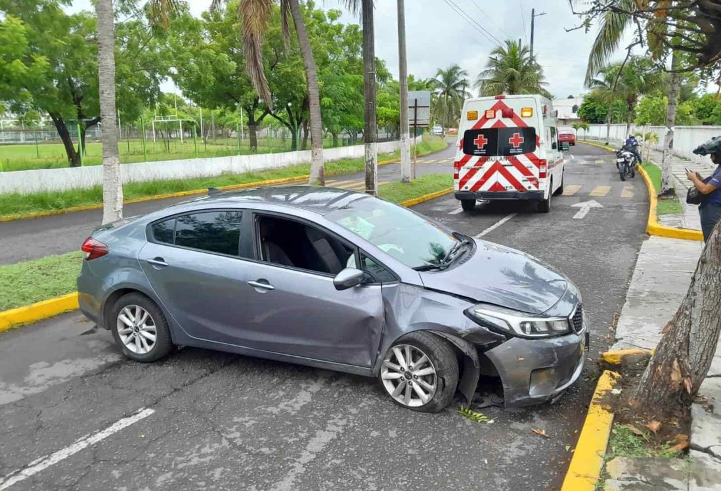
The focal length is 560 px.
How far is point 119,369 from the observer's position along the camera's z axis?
4.80 m

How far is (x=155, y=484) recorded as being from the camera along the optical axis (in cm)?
321

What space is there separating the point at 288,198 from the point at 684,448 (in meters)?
3.31

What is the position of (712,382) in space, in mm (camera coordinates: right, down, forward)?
(2541, 992, 4059)

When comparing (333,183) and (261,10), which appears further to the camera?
(333,183)

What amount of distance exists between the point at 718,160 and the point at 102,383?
20.8ft

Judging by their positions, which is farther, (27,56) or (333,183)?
(333,183)

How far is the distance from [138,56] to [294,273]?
17.5 m

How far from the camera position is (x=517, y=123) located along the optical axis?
38.6 ft

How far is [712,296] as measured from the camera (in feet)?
11.2

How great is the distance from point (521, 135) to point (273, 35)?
1865 centimetres

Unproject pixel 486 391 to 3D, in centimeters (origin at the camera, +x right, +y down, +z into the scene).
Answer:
(94, 108, 416)

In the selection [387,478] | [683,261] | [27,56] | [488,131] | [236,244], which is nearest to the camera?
[387,478]

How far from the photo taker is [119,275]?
485cm

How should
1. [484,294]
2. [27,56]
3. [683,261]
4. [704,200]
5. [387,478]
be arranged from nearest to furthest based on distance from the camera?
[387,478] → [484,294] → [704,200] → [683,261] → [27,56]

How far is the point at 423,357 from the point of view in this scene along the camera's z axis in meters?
3.80

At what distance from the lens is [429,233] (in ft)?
16.0

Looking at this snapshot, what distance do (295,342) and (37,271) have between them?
189 inches

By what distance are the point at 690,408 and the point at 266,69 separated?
87.2ft

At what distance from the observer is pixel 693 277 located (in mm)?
3629

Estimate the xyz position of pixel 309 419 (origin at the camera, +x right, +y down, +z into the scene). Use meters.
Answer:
(-0.35, 1.20, 3.90)

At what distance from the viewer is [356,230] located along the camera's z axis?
14.2ft

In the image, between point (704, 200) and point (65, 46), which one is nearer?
point (704, 200)
